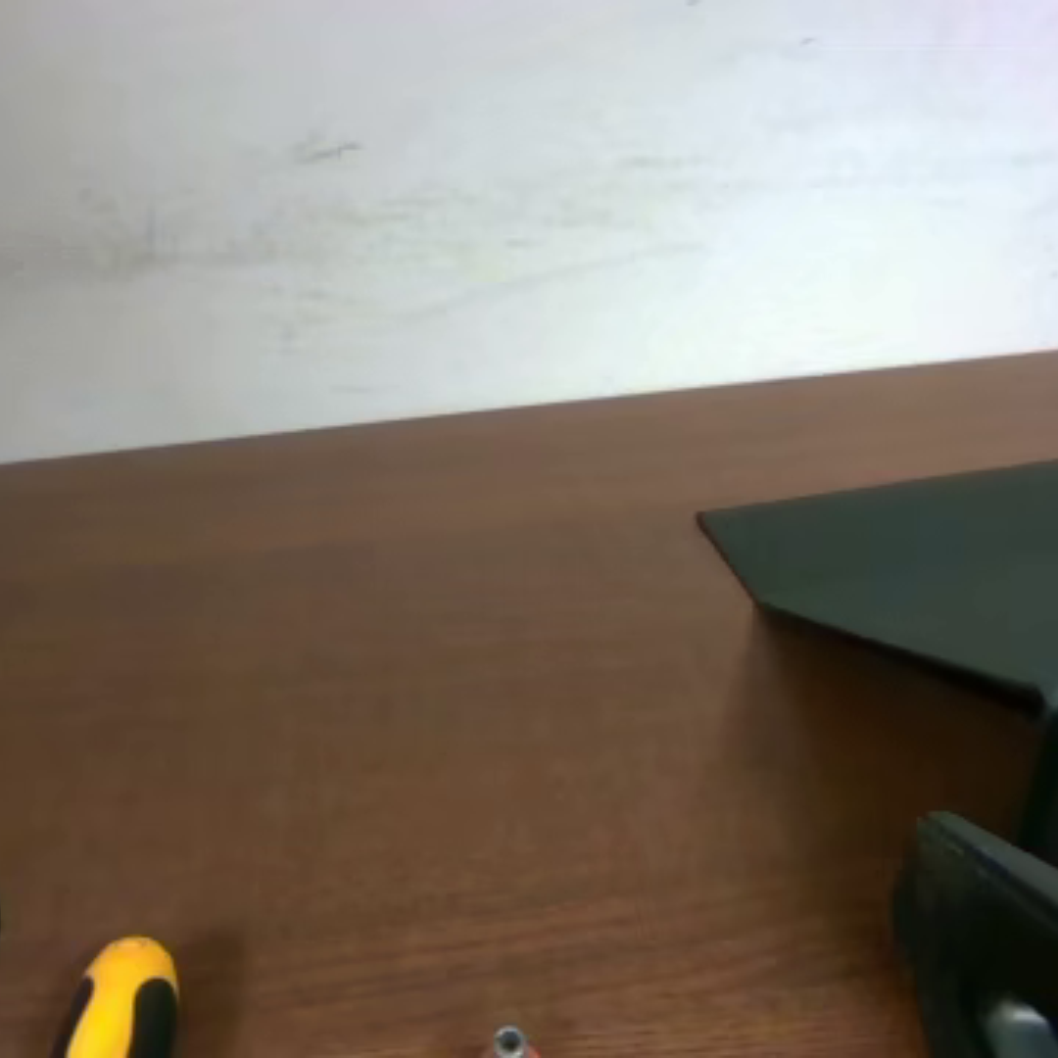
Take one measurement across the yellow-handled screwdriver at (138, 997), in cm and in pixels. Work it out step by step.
True span ~ 2.6 cm
Edge pixels: (74, 997), (177, 997)
Span in pixels = 177 - 74 = 103 px
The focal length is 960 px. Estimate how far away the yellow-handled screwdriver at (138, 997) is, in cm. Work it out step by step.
Distance from the camera = focal length * true span / span in pixels = 960 * 2.6 / 103 = 24.2 cm
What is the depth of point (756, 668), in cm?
38.2
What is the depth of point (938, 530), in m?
0.46
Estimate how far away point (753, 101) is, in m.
0.56
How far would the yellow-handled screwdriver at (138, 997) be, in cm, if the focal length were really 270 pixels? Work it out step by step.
Distance from the camera = focal length * true span / span in pixels = 270 * 2.6 / 103 = 6.8 cm
